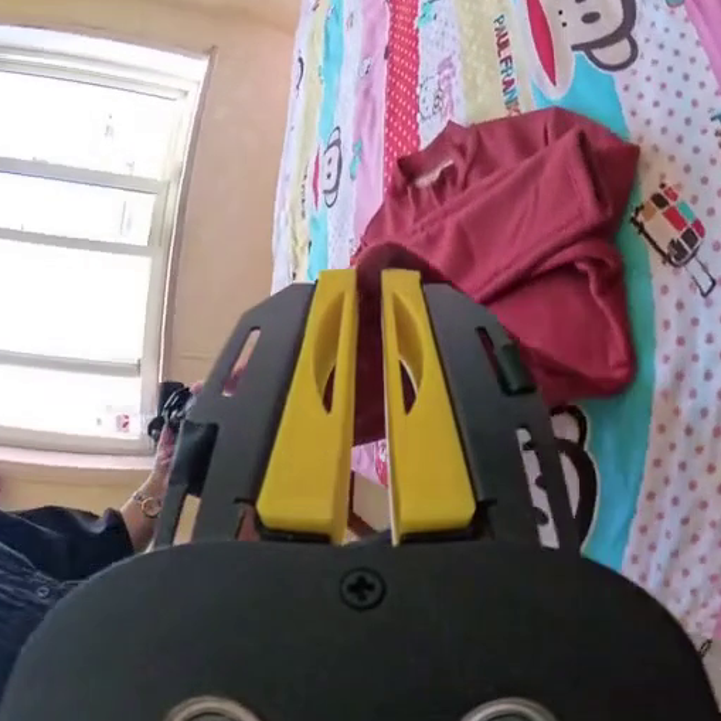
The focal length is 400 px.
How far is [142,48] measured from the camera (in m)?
1.277

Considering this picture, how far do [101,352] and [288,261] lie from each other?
115.3cm

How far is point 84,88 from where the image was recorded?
1.383 meters

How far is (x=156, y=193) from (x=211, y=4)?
3.322ft

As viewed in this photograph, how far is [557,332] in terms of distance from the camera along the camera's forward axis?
410 mm

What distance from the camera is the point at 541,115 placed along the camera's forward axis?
0.398 m

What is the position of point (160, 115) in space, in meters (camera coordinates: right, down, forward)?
(-1.057, -1.224, 1.618)

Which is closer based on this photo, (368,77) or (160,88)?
(368,77)

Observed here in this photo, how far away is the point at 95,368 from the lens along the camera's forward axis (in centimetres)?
162.5

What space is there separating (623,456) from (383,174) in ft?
2.108

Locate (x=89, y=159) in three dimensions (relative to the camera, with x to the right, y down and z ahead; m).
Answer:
(-1.343, -0.918, 1.483)

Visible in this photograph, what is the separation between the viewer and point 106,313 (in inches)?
64.20

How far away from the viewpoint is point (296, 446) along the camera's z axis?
0.243 feet

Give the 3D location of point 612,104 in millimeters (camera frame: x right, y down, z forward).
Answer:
(295, -277, 331)

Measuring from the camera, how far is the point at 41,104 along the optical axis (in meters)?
1.289

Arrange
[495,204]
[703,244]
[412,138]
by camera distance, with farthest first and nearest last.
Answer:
[412,138] > [495,204] > [703,244]

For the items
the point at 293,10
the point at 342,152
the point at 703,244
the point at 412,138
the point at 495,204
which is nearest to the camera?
the point at 703,244

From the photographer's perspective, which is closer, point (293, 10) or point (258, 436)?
point (258, 436)

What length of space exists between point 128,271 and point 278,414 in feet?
6.433

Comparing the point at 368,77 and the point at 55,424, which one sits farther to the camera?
the point at 55,424

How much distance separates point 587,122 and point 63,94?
7.468ft

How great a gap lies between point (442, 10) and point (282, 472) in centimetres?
81.5

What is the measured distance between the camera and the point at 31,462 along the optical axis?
1.357 meters
